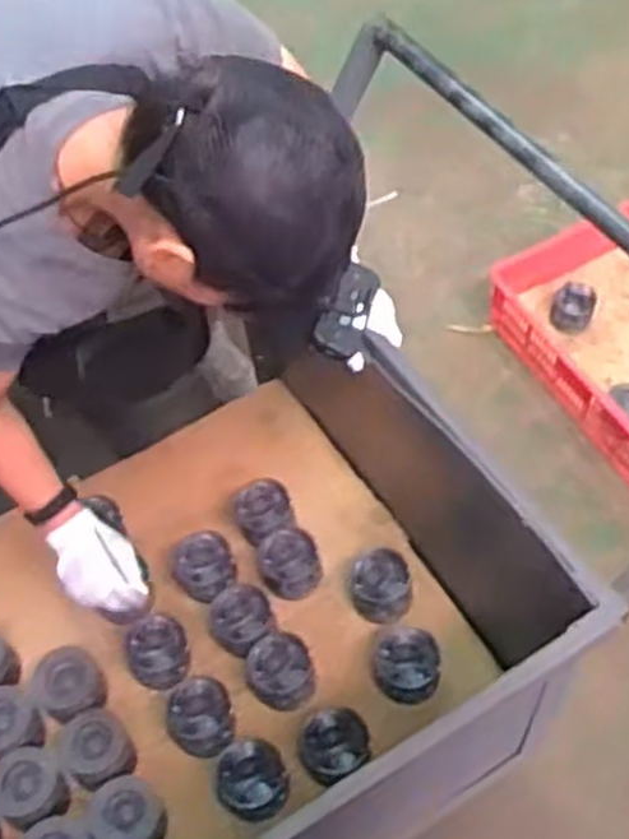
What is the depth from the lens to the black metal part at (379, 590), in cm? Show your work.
Opposite edges: (380, 547), (380, 624)
True size across the line of sight ≈ 11.2 cm
Size in the image = 624 − 547 = 77 px
Focal length ≈ 950 px
Distance = focal length × true size ÷ size in the image = 950 × 11.2 ÷ 77 = 138.2 cm
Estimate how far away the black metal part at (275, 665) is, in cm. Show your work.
Opposite edges: (279, 631), (279, 710)
True size across the line of sight ≈ 11.0 cm
Size in the image = 710 − 631 = 79 px
Distance = focal length × true size ÷ size in the image = 950 × 11.0 ÷ 79 = 132.3 cm
